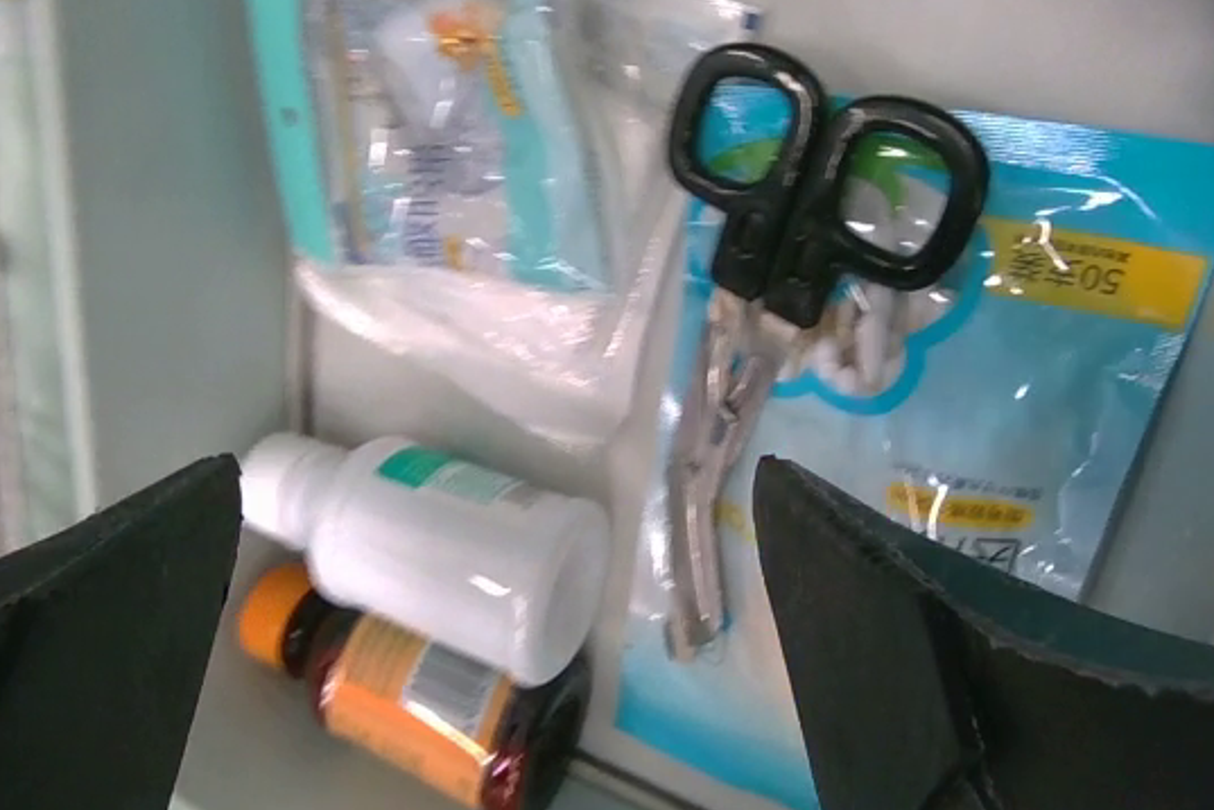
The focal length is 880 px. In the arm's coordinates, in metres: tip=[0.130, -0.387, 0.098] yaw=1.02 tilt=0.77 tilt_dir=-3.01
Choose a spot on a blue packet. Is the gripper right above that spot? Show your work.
Blue packet: at (984, 403)
Going straight down, the gripper lands at: (660, 367)
Error right in the picture ≈ 0.069 m
Error up in the picture ≈ 0.005 m (measured in the arm's xy plane; from this camera angle, the point appears below the landing spot)
Picture right, in the arm's axes = (cos(yaw), sin(yaw)) = (cos(1.02), sin(1.02)) = (0.523, 0.852)
Picture up, in the arm's axes = (-sin(yaw), cos(yaw)) = (-0.852, 0.523)
Move = error right × picture right + error up × picture up = 0.069 × (0.523, 0.852) + 0.005 × (-0.852, 0.523) = (0.032, 0.061) m
Target = tip + move = (0.130, -0.387) + (0.032, 0.061) = (0.162, -0.326) m
Length of the move = √(0.032² + 0.061²) = 0.069 m
Lined up (within 0.02 m)? 0.069 ≥ 0.02, so no
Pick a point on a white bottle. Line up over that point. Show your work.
White bottle: at (487, 562)
Going straight down, the gripper lands at: (660, 367)
Error right in the picture ≈ -0.028 m
Error up in the picture ≈ -0.043 m
Picture right, in the arm's axes = (cos(yaw), sin(yaw)) = (cos(1.02), sin(1.02)) = (0.523, 0.852)
Picture up, in the arm's axes = (-sin(yaw), cos(yaw)) = (-0.852, 0.523)
Move = error right × picture right + error up × picture up = -0.028 × (0.523, 0.852) + (-0.043) × (-0.852, 0.523) = (0.022, -0.046) m
Target = tip + move = (0.130, -0.387) + (0.022, -0.046) = (0.152, -0.433) m
Length of the move = √(0.022² + (-0.046)²) = 0.051 m
Lined up before the move (within 0.02 m)? 0.051 ≥ 0.02, so no
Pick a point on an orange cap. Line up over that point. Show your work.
Orange cap: at (285, 584)
Going straight down, the gripper lands at: (660, 367)
Error right in the picture ≈ -0.107 m
Error up in the picture ≈ -0.080 m
Picture right, in the arm's axes = (cos(yaw), sin(yaw)) = (cos(1.02), sin(1.02)) = (0.523, 0.852)
Picture up, in the arm's axes = (-sin(yaw), cos(yaw)) = (-0.852, 0.523)
Move = error right × picture right + error up × picture up = -0.107 × (0.523, 0.852) + (-0.080) × (-0.852, 0.523) = (0.012, -0.133) m
Target = tip + move = (0.130, -0.387) + (0.012, -0.133) = (0.142, -0.520) m
Length of the move = √(0.012² + (-0.133)²) = 0.134 m
Lined up before the move (within 0.02 m)? 0.134 ≥ 0.02, so no
